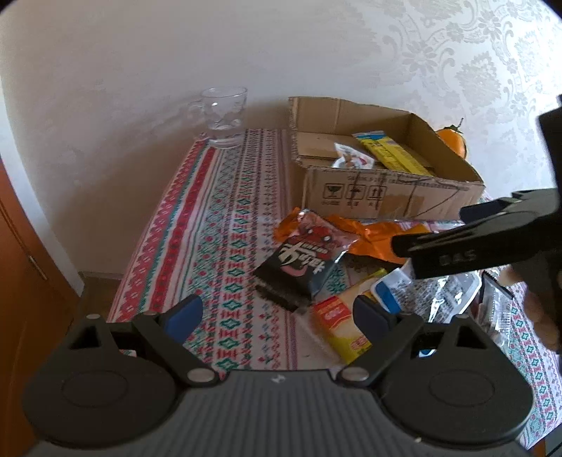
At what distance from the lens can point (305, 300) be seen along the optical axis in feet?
0.676

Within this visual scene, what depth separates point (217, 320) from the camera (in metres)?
0.207

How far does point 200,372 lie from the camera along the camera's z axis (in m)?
0.061

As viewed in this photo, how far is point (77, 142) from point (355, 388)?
2.165 feet

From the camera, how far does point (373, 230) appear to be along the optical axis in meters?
0.263

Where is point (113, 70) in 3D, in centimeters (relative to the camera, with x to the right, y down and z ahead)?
(-31.4, -31.5, 34.9)

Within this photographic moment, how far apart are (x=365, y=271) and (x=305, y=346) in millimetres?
100

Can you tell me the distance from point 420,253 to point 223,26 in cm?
44.3

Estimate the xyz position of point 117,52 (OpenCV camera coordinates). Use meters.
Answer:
(-0.298, -0.340, 0.326)

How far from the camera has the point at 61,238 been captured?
2.081ft

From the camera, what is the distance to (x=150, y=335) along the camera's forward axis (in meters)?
0.076

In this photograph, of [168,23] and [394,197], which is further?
[168,23]

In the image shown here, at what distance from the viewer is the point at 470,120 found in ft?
1.450

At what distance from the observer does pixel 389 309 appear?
0.193 meters

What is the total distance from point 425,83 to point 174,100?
0.494m

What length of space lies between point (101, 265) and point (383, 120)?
0.909 m

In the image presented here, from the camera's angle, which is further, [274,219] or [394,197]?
[274,219]

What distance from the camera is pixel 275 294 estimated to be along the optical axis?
223 millimetres

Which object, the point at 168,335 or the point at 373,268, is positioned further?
the point at 373,268

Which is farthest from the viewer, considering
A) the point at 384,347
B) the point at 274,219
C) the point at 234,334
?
the point at 274,219

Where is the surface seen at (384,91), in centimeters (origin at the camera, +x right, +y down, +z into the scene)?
(20.4, -27.7, 41.7)

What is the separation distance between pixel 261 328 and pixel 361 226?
14.0 centimetres

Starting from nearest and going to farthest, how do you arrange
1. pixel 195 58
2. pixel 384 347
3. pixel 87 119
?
pixel 384 347 < pixel 195 58 < pixel 87 119
